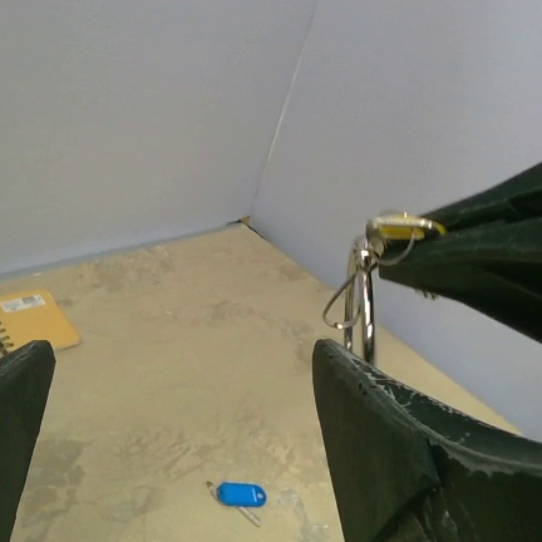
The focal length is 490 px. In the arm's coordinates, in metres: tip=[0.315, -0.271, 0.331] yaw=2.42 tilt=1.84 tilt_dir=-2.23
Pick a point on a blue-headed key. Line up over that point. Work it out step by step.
Blue-headed key: pixel (240, 494)
Where the gripper would land: below the picture
Gap right in the picture: about 0.110 m
Gap up in the picture: about 0.164 m
Picture right, in the arm's axes = (cos(yaw), sin(yaw)) = (cos(2.42), sin(2.42)) = (-0.751, 0.661)
Picture up, in the arm's axes = (-sin(yaw), cos(yaw)) = (-0.661, -0.751)
Move = gap right * picture right + gap up * picture up = 0.110 * (-0.751, 0.661) + 0.164 * (-0.661, -0.751) = (-0.191, -0.050) m
Goal = tip + move = (0.315, -0.271) + (-0.191, -0.050) = (0.124, -0.321) m
Distance to move = sqrt((-0.191)^2 + (-0.050)^2) = 0.197 m
Lined up before moving (within 0.02 m)? 0.197 >= 0.02, so no
